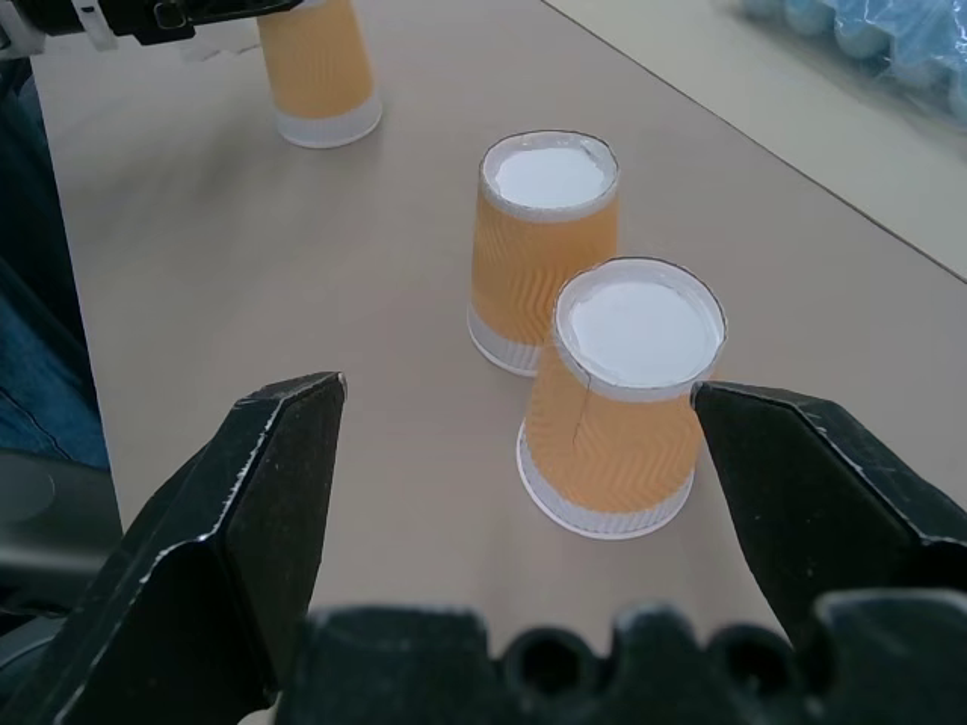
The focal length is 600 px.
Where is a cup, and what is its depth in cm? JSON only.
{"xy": [609, 438], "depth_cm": 18.5}
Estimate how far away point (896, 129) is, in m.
0.376
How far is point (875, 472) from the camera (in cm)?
6.5
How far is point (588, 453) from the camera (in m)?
0.195
